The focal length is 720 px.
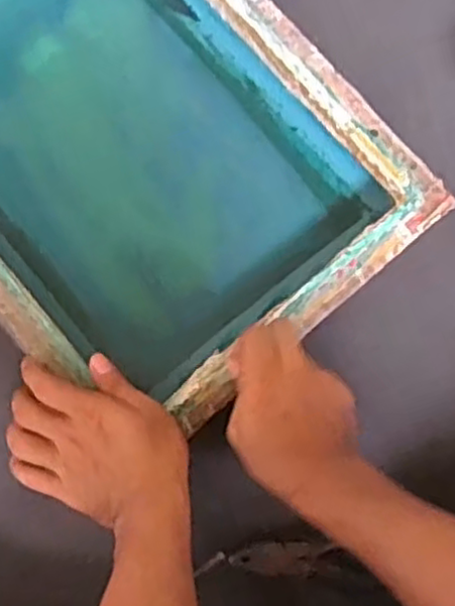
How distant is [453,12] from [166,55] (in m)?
0.285

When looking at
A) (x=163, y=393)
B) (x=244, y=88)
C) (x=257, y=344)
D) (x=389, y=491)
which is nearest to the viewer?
(x=389, y=491)

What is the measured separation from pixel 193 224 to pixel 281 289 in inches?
3.81

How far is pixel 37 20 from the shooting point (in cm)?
64.0

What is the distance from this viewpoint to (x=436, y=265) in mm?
619

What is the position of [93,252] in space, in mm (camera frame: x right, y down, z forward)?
(-118, -44, 617)

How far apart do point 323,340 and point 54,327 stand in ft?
0.727

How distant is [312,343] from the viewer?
1.983 ft

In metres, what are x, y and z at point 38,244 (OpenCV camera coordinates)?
(-0.164, -0.051, 0.608)

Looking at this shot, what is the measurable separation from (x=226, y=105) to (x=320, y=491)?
347 millimetres

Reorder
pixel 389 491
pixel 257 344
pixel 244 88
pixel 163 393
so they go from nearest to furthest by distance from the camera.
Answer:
pixel 389 491
pixel 257 344
pixel 163 393
pixel 244 88

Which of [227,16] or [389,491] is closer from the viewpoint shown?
[389,491]

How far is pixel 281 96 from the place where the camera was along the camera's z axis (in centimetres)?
65.2

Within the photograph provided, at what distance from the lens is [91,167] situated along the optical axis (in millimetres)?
626

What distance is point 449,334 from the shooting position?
24.00 inches

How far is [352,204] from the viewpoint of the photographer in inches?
25.10

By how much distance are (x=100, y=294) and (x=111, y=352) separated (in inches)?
2.02

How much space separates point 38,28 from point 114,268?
235 mm

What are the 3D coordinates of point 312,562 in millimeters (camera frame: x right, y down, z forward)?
(65, 202, 572)

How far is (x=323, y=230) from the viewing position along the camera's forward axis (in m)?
0.633

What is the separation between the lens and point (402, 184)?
0.620m

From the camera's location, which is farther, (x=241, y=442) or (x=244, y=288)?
(x=244, y=288)

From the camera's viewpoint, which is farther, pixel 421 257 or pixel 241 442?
pixel 421 257
